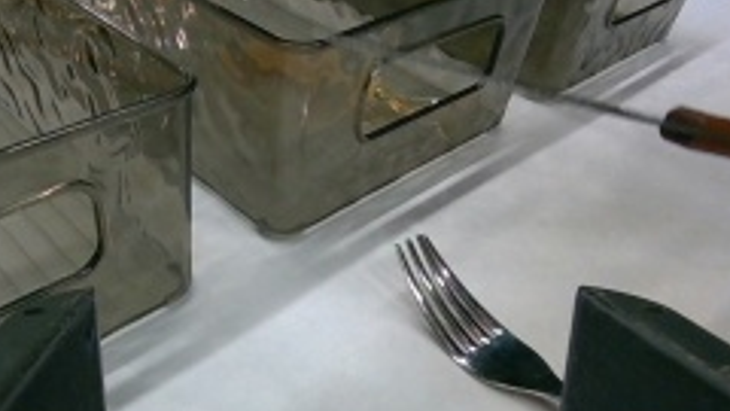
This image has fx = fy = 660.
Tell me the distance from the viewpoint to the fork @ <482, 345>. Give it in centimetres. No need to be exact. 21 centimetres
